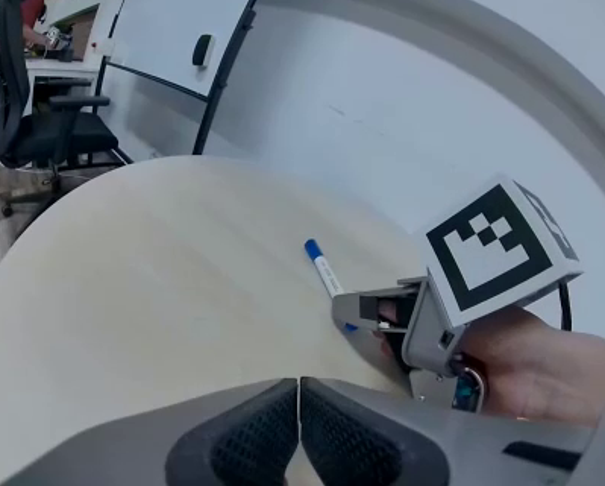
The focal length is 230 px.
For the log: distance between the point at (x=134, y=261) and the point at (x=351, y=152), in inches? 33.2 in
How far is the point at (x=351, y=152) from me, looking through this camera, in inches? 33.8 in
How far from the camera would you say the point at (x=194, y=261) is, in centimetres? 21.3 cm
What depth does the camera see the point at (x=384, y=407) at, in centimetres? 6.7 cm
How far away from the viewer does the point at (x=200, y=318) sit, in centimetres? 16.6 cm
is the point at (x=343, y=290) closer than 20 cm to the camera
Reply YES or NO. NO
